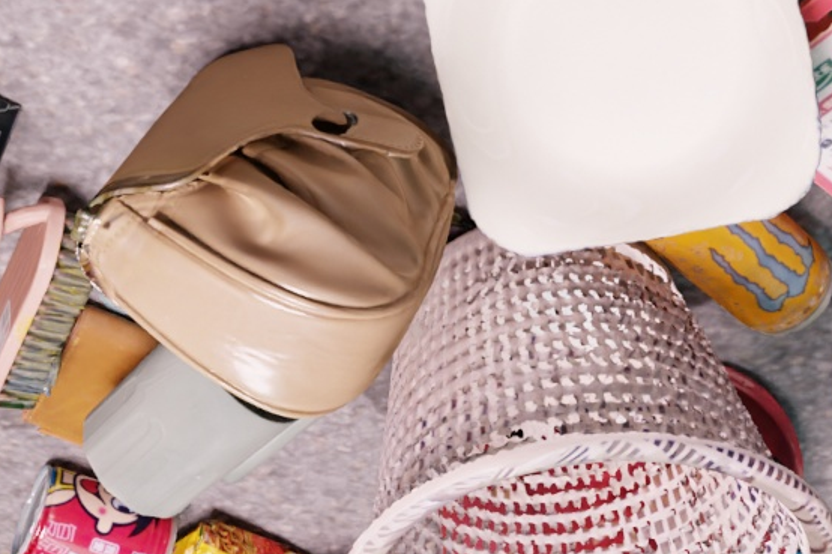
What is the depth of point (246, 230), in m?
0.568
